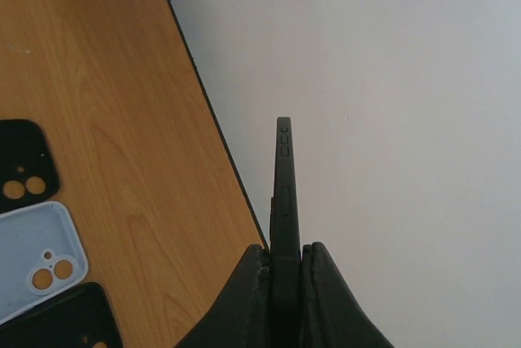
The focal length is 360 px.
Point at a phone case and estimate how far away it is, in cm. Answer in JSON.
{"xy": [38, 259], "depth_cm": 28.6}
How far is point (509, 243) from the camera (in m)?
0.425
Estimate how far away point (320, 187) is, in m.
0.529
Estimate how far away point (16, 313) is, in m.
0.257
